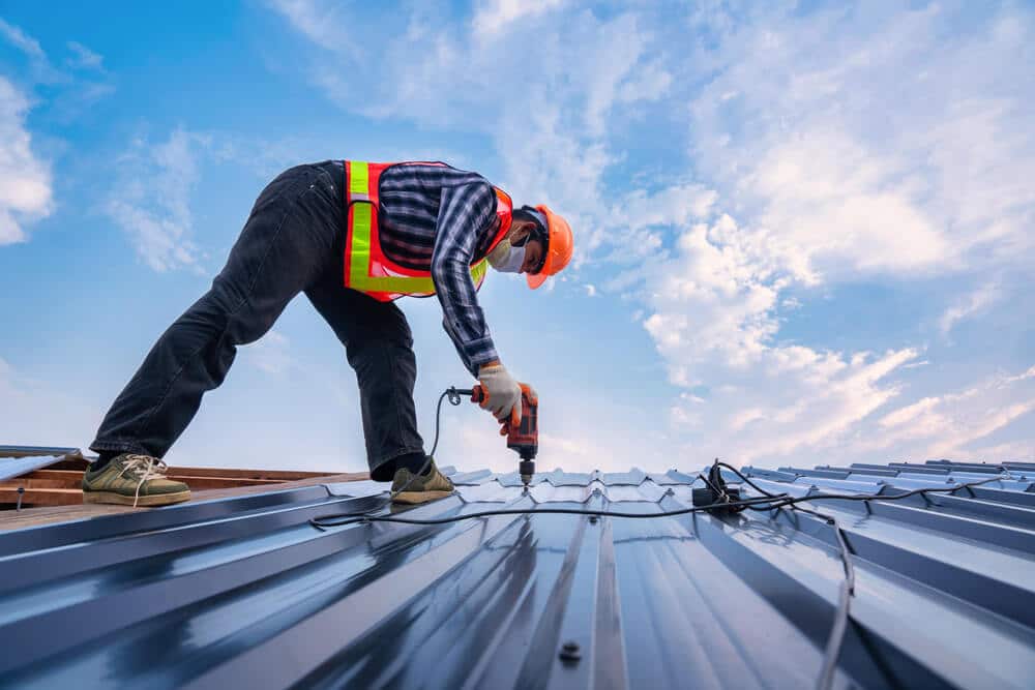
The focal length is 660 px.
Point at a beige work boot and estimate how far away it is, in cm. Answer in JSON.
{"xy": [132, 483], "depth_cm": 150.9}
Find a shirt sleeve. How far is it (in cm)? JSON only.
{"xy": [456, 270], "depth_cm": 170.4}
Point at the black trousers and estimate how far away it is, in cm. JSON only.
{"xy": [255, 304], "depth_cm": 163.6}
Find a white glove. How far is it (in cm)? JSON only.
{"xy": [500, 392], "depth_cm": 180.9}
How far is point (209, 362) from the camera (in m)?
1.615
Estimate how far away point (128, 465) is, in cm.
151.9
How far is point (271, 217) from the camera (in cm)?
168.7
